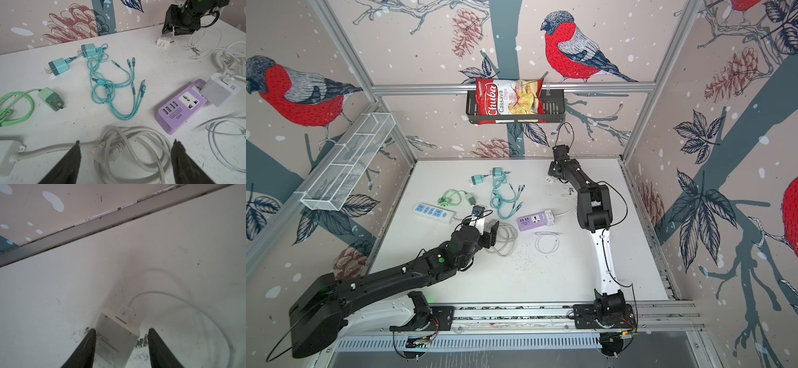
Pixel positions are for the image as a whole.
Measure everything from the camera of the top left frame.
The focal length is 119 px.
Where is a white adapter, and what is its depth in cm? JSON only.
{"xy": [219, 91], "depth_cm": 23.9}
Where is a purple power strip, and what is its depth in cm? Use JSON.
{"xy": [183, 106], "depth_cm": 26.0}
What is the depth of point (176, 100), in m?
0.271
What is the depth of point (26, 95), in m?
0.311
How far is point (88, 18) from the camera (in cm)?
49.8
